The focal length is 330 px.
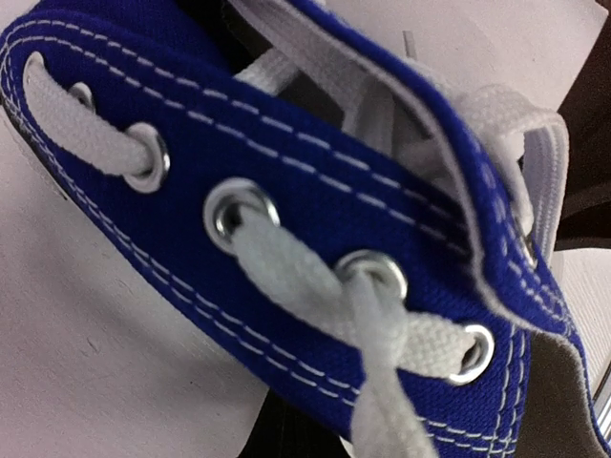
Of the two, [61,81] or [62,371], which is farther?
[62,371]

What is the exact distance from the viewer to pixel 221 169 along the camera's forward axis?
0.044 meters

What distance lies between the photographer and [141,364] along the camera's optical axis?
8.7 centimetres

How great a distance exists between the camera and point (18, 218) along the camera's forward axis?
78 millimetres

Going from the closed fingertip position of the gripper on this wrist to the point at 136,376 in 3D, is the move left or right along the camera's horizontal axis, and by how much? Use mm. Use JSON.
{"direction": "left", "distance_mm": 51}

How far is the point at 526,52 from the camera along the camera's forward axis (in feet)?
0.432

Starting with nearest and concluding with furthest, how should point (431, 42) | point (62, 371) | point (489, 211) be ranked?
point (489, 211)
point (62, 371)
point (431, 42)

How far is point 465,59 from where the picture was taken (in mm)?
118

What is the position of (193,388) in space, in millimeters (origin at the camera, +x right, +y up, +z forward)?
(-33, -52, 90)

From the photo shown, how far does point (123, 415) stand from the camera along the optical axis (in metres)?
0.084

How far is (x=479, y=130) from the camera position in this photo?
42 millimetres

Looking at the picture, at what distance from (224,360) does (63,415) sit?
0.065 m

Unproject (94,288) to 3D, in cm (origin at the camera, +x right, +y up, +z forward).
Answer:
(-6.2, -2.0, 8.4)

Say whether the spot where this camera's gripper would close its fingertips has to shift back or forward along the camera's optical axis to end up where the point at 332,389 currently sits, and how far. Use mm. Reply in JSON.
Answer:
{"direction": "back", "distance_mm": 44}

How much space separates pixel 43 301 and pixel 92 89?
0.241ft

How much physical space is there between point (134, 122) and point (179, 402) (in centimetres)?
8.6

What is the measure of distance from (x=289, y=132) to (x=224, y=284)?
0.025 m

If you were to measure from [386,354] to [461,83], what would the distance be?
0.121 metres

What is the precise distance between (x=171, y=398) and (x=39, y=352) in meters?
0.048

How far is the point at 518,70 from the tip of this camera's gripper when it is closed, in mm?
177

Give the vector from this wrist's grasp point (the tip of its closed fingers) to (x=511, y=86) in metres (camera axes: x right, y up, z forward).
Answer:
(0.104, 0.119, 0.032)

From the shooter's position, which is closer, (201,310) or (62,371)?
(201,310)

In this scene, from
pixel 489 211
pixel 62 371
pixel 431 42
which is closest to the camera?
pixel 489 211

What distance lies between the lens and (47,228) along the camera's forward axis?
8.1cm

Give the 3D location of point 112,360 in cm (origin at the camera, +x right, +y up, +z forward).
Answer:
(-5.8, -4.3, 8.4)

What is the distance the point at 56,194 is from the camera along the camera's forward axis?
8.1cm

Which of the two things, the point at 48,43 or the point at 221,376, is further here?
the point at 221,376
